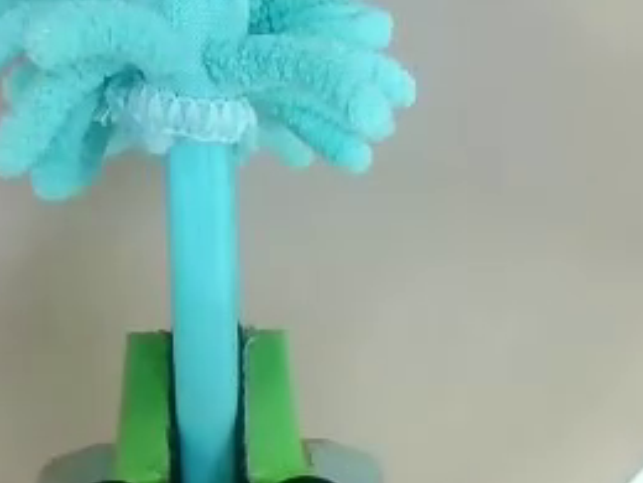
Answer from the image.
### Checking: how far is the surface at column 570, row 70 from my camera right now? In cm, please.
It's about 30.0 cm away.

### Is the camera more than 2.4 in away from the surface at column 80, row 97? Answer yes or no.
yes

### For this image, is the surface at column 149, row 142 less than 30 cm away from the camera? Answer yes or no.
yes

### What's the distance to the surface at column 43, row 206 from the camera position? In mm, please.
It's about 248 mm away.

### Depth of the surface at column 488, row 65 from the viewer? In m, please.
0.289 m, roughly.

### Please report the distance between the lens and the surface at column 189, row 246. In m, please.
0.124 m from the camera.

